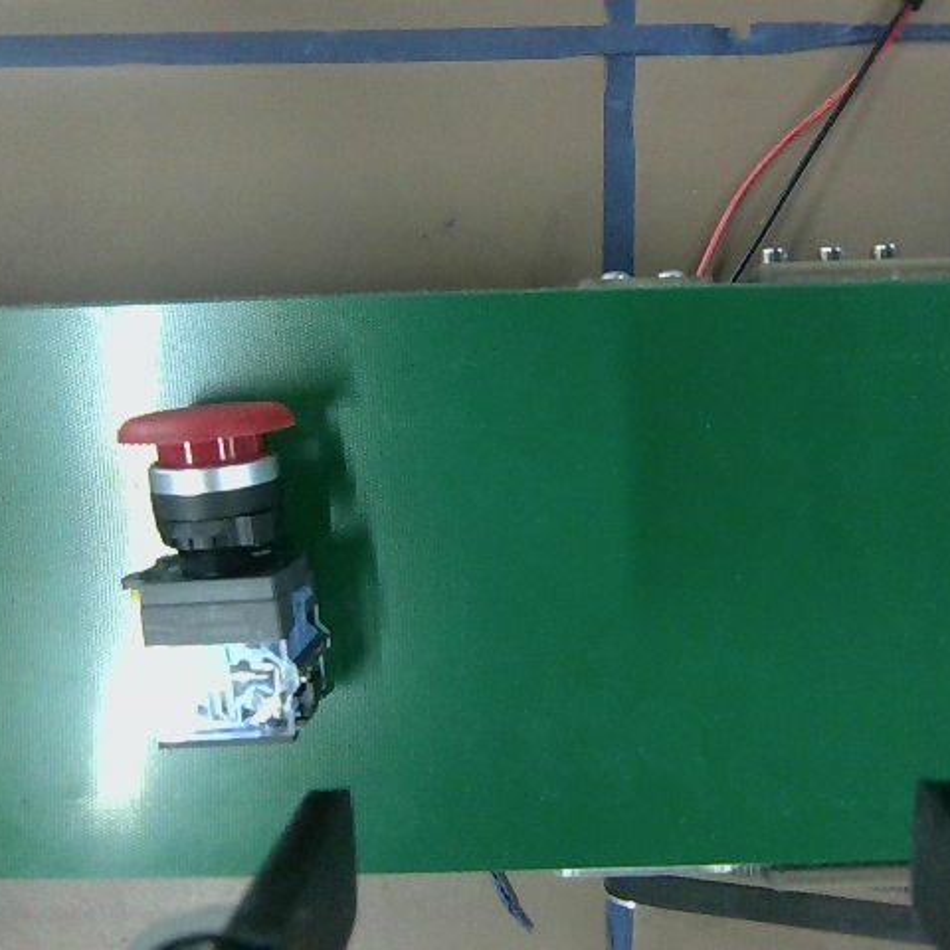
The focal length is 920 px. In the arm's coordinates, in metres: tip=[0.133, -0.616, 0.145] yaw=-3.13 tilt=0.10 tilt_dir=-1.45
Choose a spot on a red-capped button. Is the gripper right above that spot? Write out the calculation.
Red-capped button: pixel (214, 434)
Where the gripper would land: (610, 692)
Error right in the image ≈ -0.092 m
Error up in the image ≈ 0.068 m
Image right, in the arm's axes = (cos(yaw), sin(yaw)) = (cos(-3.13), sin(-3.13)) = (-1.000, -0.012)
Image up, in the arm's axes = (-sin(yaw), cos(yaw)) = (0.012, -1.000)
Move = error right · image right + error up · image up = -0.092 · (-1.000, -0.012) + 0.068 · (0.012, -1.000) = (0.093, -0.067) m
New position = tip + move = (0.133, -0.616) + (0.093, -0.067) = (0.226, -0.683) m
Length of the move = √(0.093² + (-0.067)²) = 0.115 m
Lined up (within 0.02 m)? 0.115 ≥ 0.02, so no
